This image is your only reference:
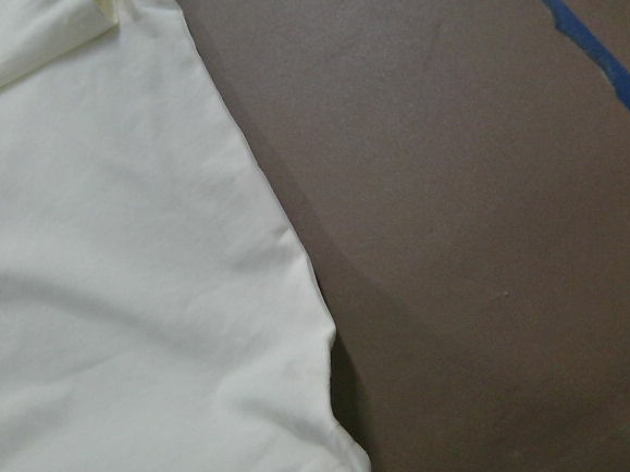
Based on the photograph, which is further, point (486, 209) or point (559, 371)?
point (486, 209)

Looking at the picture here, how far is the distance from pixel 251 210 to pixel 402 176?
70 mm

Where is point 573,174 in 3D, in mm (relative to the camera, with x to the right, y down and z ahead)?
(105, -25, 203)

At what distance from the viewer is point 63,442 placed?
22.8 cm

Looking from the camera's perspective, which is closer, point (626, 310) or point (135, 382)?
point (626, 310)

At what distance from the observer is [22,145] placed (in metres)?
0.280

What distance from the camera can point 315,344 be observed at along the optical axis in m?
0.208

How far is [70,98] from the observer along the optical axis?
0.279m

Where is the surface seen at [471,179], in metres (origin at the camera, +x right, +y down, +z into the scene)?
(0.067, -0.024, 0.213)

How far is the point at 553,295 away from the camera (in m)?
0.194

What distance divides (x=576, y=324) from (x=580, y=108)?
90 mm

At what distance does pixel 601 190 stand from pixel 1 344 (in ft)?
0.931

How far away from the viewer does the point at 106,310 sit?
24.0cm

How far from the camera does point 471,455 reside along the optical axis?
0.188 metres

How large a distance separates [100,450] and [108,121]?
16.3 centimetres

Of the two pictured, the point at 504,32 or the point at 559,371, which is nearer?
the point at 559,371

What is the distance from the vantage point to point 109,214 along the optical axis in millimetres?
253

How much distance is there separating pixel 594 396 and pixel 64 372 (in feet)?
0.747

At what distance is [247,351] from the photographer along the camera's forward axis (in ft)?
0.714

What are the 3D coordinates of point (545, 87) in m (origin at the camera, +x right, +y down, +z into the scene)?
(0.099, -0.064, 0.214)

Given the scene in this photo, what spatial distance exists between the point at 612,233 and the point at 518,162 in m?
0.045
